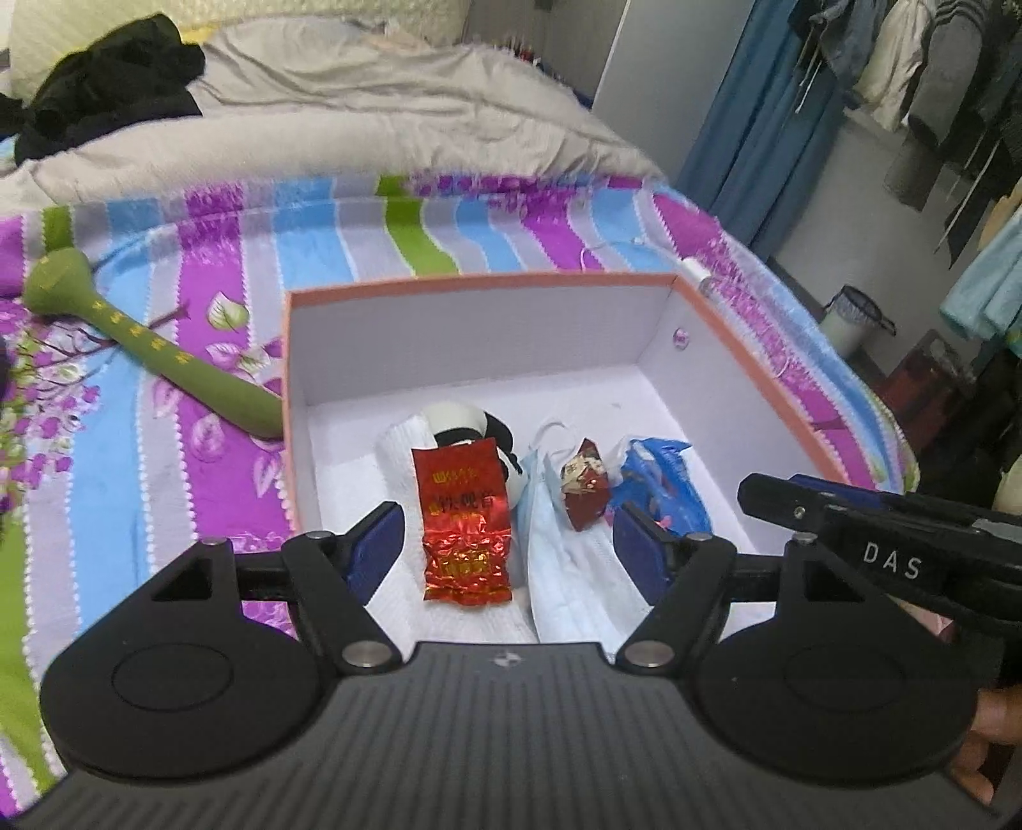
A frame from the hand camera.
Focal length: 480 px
**Question:** Please tell me whether the long green stick or the shiny red foil packet is farther from the camera. Format: JSON
**Answer:** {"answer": "long green stick"}

**Question:** From the shiny red foil packet near (463,497), how far is the long green stick near (253,405) (m)? A rough figure will do. Format: JSON
**Answer:** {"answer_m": 0.19}

**Question:** I'd like to know the width of the shiny red foil packet. Give it in m. A rough figure will do. Format: JSON
**Answer:** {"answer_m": 0.05}

